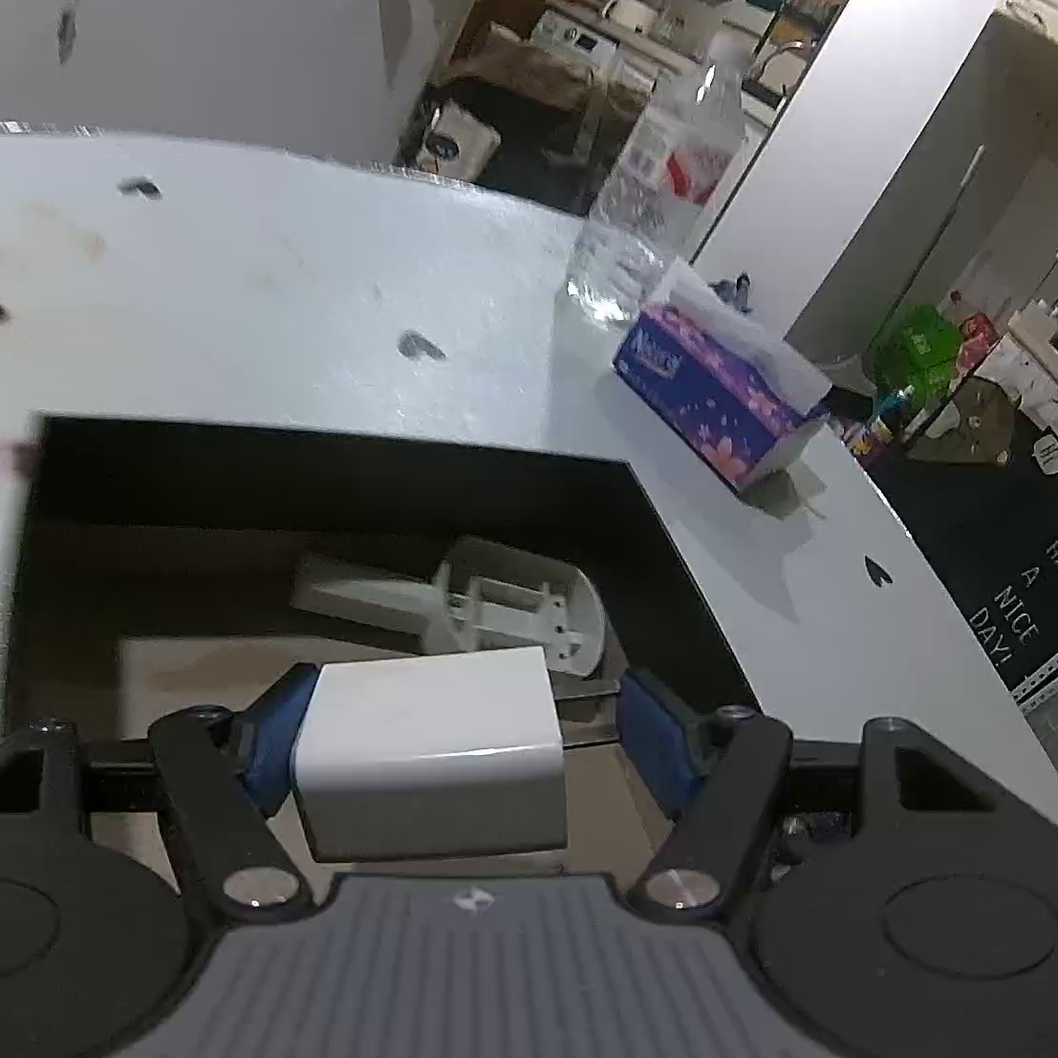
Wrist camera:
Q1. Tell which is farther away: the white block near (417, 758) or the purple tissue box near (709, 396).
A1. The purple tissue box

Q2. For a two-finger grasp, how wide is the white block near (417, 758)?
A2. 0.044 m

